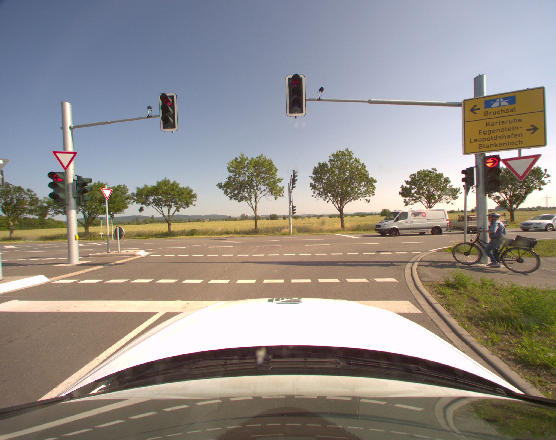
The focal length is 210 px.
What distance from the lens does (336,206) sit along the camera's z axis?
113 ft

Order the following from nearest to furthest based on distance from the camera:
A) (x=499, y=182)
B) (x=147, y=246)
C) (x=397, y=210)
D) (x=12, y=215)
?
(x=147, y=246)
(x=397, y=210)
(x=499, y=182)
(x=12, y=215)

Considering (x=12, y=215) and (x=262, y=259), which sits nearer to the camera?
(x=262, y=259)

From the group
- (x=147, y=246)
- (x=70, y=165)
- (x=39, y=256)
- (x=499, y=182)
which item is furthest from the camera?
(x=499, y=182)

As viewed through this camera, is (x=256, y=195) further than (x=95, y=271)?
Yes

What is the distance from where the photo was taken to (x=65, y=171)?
309 inches

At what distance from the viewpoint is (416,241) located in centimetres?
1299

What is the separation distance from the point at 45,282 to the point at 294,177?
53.8ft

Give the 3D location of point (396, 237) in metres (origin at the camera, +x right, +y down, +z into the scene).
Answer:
(8.86, 1.46, 16.10)

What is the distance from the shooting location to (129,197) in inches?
1520

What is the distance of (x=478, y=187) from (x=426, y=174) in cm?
1211

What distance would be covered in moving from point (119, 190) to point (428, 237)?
46.8m

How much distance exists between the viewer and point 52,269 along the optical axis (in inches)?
274

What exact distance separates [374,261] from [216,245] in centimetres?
1020

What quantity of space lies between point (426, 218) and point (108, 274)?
21.0m

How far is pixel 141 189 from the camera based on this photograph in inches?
1238

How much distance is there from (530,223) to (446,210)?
8548mm

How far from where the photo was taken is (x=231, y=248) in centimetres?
1193

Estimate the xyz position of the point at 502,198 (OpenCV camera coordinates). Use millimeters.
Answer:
(38388, -3517, 36265)

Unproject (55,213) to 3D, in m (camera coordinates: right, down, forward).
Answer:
(-38.95, -0.82, 35.83)

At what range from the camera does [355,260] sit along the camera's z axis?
7459mm

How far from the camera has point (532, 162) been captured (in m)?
6.22

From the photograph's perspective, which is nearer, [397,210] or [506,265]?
[506,265]
